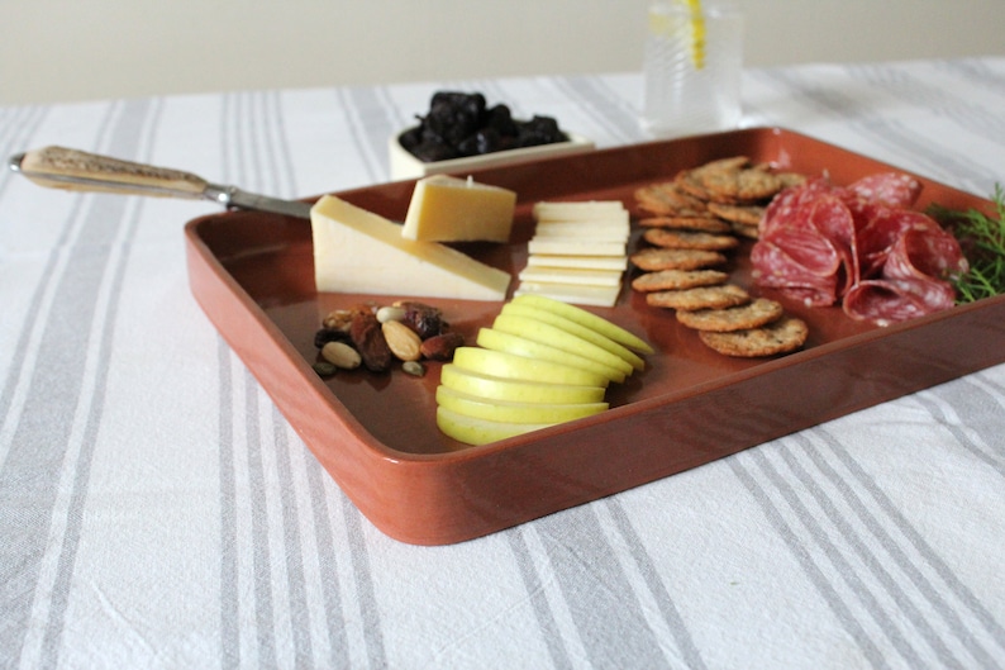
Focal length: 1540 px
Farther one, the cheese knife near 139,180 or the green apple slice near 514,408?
It would be the cheese knife.
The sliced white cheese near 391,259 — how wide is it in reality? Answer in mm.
Around 32 mm, I'd say.
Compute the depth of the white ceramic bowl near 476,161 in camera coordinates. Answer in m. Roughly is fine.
It's about 0.81 m away.
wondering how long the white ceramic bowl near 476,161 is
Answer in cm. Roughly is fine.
close to 11 cm
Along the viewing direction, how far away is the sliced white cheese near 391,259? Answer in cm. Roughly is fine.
71 cm.
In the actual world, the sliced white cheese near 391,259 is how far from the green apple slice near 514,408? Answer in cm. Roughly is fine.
Somewhere around 15 cm.
